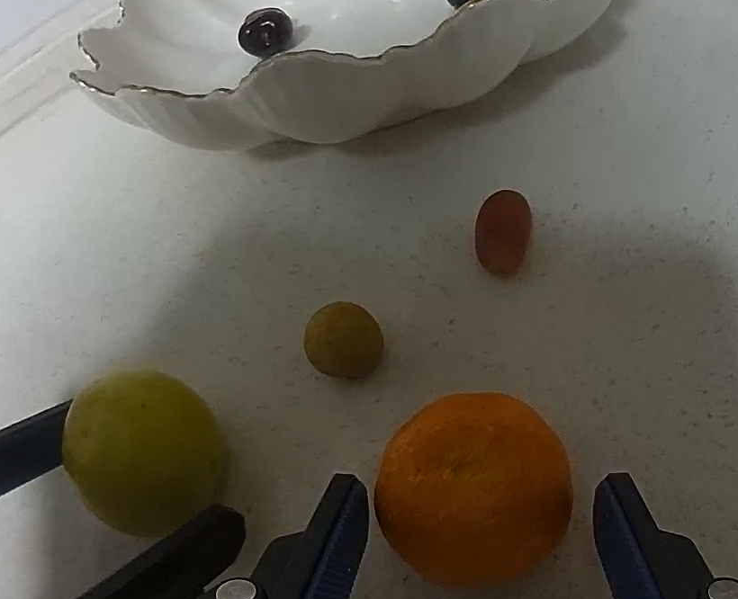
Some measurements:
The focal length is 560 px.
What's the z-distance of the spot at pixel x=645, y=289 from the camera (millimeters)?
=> I'd say 156 millimeters.
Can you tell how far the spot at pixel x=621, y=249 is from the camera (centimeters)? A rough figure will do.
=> Looks like 17 centimeters.
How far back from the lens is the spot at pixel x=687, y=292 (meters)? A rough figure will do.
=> The spot at pixel x=687, y=292 sits about 0.15 meters away.
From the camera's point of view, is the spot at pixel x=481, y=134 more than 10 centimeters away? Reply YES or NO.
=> YES
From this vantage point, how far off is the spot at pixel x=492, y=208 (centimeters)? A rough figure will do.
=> Approximately 17 centimeters.
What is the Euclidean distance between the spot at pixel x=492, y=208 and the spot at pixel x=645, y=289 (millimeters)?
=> I'd say 55 millimeters.
